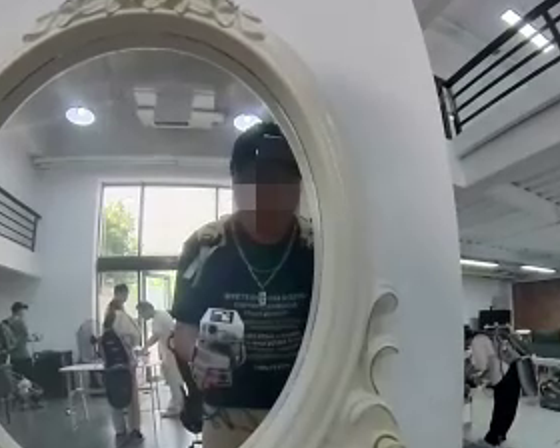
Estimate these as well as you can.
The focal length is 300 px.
distance from the surface at (x=353, y=321) to the surface at (x=315, y=159)	18.6 cm
the surface at (x=393, y=59) vs the surface at (x=487, y=179) farther	The surface at (x=487, y=179)
distance between the surface at (x=487, y=179) and the surface at (x=527, y=245)	256.5 cm
camera-to-surface at (x=353, y=321) distance	30.0 cm
depth to the surface at (x=331, y=209)	33.8 cm
Euclidean the surface at (x=331, y=209)–the surface at (x=499, y=195)	328.7 cm
the surface at (x=499, y=195) z distance from camera	278.2 cm
